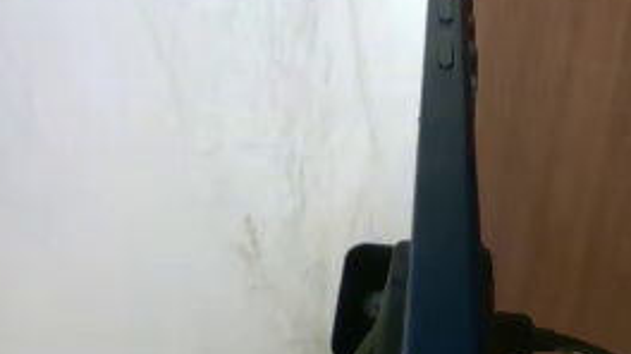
<question>Measure the surface at column 503, row 182 to the surface at column 519, row 283, straight line. In inches, please. Leave out the unit.</question>
<answer>3.2</answer>
<question>How far is the surface at column 503, row 182 from where the picture was taken? In inches, please. Leave out the unit.</question>
<answer>22.3</answer>
<question>What's the distance from my viewpoint to the surface at column 366, row 142? In inches, please. Leave out the unit.</question>
<answer>22.7</answer>
